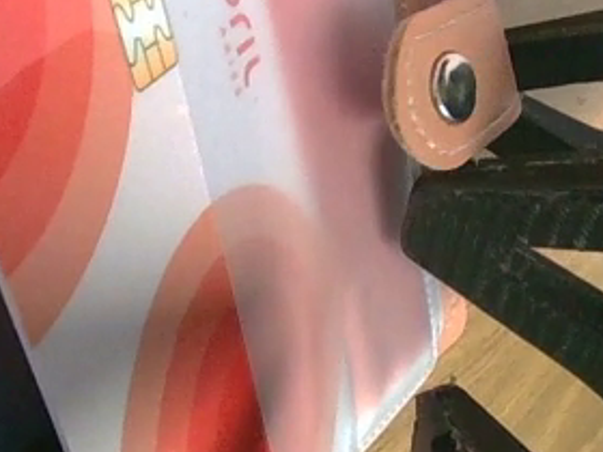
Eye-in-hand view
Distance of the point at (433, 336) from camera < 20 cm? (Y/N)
Y.

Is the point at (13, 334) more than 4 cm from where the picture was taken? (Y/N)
Y.

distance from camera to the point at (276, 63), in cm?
10.2 cm.

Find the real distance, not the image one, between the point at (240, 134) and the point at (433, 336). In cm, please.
7.0 cm.

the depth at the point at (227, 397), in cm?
9.4 cm.

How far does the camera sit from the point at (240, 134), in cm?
9.4 cm.

